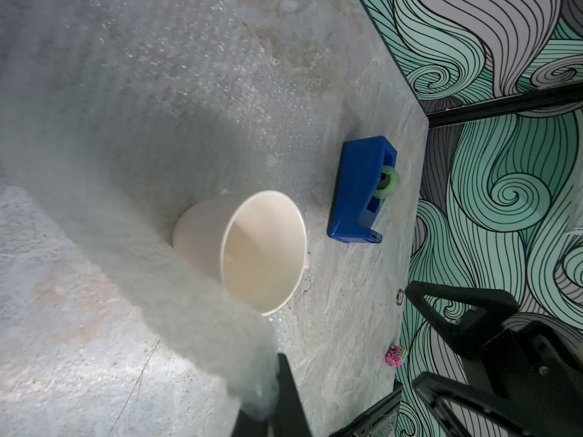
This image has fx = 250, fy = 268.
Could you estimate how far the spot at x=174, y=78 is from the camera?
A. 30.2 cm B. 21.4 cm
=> B. 21.4 cm
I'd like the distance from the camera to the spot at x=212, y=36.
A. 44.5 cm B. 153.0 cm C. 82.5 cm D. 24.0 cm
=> D. 24.0 cm
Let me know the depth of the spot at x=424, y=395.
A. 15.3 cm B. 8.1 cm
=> A. 15.3 cm
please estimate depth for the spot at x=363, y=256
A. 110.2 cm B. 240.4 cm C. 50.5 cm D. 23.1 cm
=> C. 50.5 cm
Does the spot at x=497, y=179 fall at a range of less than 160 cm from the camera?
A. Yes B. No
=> A. Yes
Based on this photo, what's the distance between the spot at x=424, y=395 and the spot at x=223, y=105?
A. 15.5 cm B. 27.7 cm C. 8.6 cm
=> B. 27.7 cm
